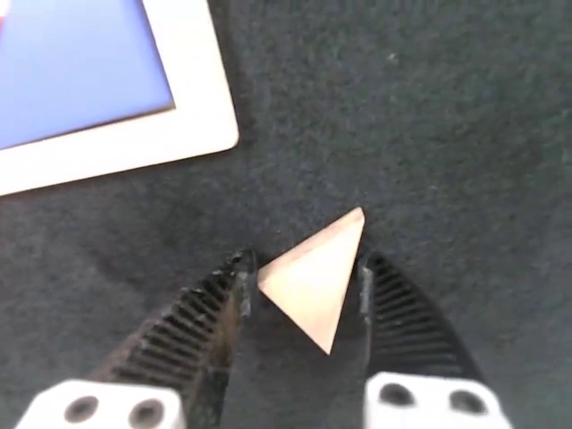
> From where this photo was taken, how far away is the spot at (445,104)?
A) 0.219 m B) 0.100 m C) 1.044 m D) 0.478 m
B
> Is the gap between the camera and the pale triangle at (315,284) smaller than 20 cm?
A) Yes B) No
A
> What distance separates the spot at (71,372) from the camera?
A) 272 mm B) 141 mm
B
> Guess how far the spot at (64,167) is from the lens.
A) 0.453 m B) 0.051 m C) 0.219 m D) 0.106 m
D
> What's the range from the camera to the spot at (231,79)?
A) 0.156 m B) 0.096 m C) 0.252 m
B
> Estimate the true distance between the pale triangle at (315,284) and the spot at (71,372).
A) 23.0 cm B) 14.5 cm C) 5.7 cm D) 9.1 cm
D
